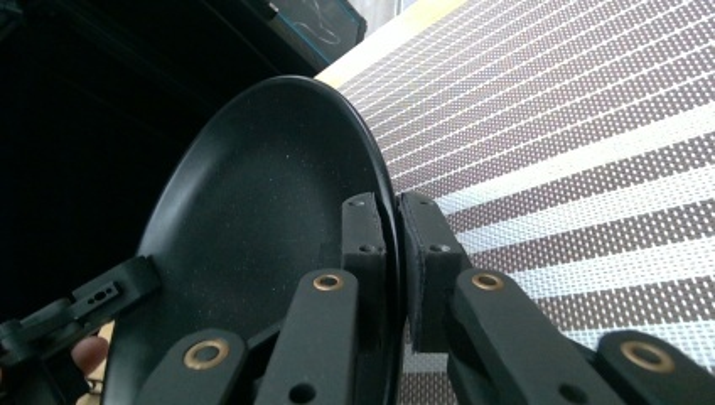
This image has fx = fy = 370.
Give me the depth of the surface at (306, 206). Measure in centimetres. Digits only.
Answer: 17.2
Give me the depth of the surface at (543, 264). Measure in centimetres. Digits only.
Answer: 13.2
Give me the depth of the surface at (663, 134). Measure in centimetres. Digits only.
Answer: 12.5
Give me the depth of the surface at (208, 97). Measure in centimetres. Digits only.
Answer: 136.3
